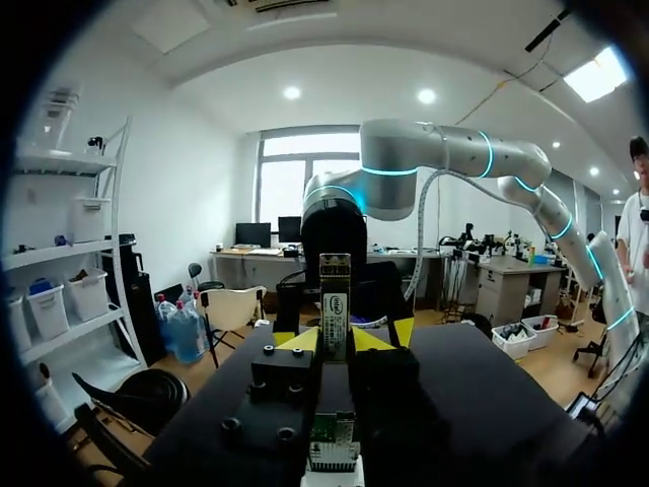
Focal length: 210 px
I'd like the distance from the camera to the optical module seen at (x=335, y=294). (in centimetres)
10.9 cm
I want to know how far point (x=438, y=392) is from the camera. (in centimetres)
30.1 cm
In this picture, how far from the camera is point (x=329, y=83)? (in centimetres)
175.2 cm
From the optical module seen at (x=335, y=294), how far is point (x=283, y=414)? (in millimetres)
66 mm
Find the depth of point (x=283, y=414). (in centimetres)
5.3 cm
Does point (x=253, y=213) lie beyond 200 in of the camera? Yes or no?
no
